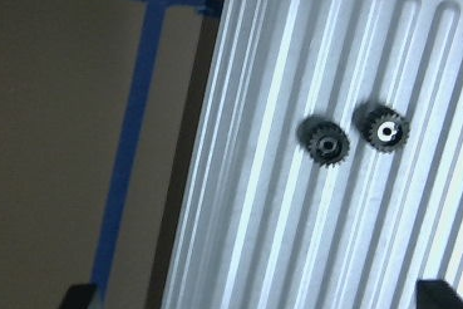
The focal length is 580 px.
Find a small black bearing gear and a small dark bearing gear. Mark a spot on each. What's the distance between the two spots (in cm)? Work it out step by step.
Small black bearing gear: pixel (387, 131), depth ~ 29.6 cm
Small dark bearing gear: pixel (325, 141), depth ~ 29.1 cm
Offset in the image plane ~ 3.2 cm
Depth offset = 29.6 - 29.1 = 0.5 cm
Total distance = sqrt(offset in the image plane**2 + depth offset**2) = sqrt(3.2**2 + 0.5**2) = 3.2 cm
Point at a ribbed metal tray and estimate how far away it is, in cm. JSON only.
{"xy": [300, 256], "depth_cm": 31.2}
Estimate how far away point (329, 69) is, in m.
0.293
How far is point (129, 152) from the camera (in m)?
0.306
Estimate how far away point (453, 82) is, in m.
0.294
